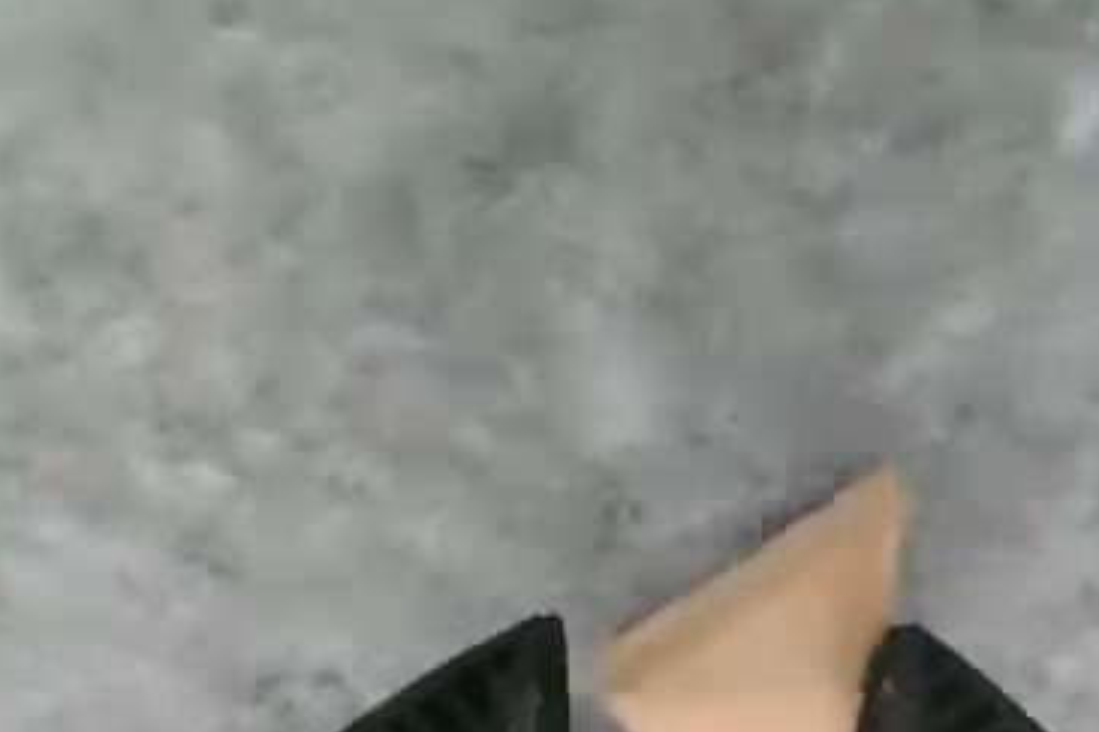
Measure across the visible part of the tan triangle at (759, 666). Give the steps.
Real size: about 2.3 cm
Edge pixels: (618, 637), (860, 687)
Apparent size = sqrt((860 - 618)^2 + (687 - 637)^2) = 247 px
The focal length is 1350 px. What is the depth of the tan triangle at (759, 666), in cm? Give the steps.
Depth = focal length * real size / apparent size = 1350 * 2.3 / 247 = 12.6 cm
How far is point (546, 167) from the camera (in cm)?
11.5
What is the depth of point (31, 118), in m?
0.12
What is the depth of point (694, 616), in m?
0.12
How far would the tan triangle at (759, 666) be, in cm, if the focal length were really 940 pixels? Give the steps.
Depth = focal length * real size / apparent size = 940 * 2.3 / 247 = 8.8 cm
